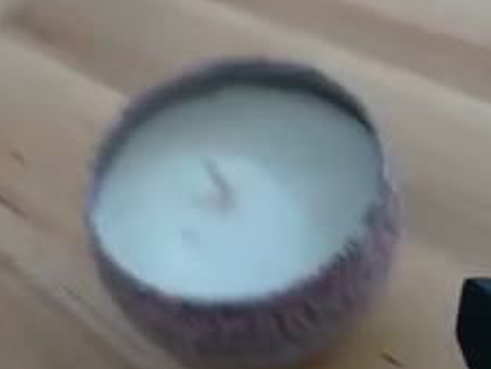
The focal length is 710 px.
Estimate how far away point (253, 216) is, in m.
0.14
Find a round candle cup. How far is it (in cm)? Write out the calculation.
Pixel: (242, 192)
Opposite edges: (195, 71), (291, 361)
Size in the image = √((291 − 195)² + (361 − 71)²) = 305 px
Physical size ≈ 6.4 cm
Distance from the camera = focal length × physical size / size in the image = 710 × 6.4 / 305 = 14.9 cm
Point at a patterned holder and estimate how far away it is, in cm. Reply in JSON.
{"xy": [261, 332], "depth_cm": 12.8}
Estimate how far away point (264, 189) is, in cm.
14.0
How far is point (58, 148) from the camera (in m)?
0.20
